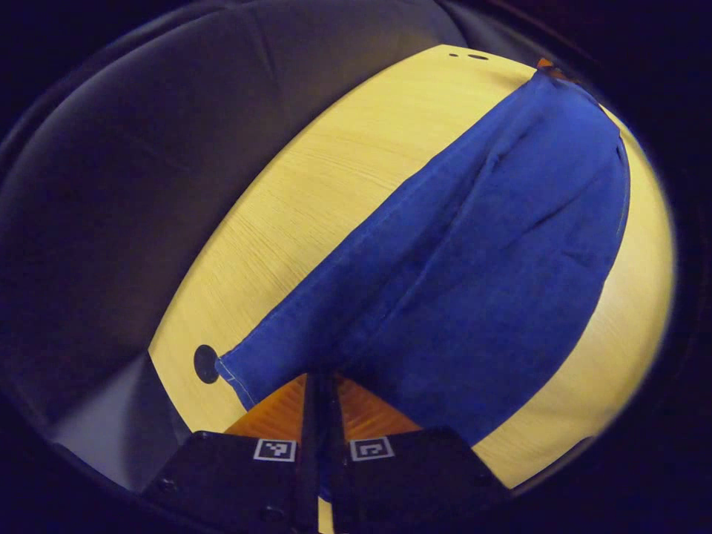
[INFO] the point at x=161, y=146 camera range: 4.8 inches
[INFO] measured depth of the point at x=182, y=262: 9.4 inches
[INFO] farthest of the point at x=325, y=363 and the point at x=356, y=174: the point at x=356, y=174
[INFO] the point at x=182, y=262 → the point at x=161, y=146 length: 6.8 inches
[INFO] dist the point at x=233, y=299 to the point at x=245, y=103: 9.1 inches
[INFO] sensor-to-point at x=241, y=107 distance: 6.3 inches
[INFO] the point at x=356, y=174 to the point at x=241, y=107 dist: 5.6 inches
